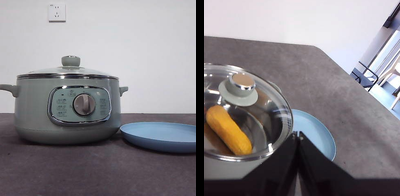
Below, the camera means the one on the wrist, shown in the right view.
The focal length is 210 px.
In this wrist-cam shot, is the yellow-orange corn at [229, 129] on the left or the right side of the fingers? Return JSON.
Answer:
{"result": "left"}
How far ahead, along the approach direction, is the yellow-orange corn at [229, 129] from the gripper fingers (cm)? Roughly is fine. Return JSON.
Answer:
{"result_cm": 24}
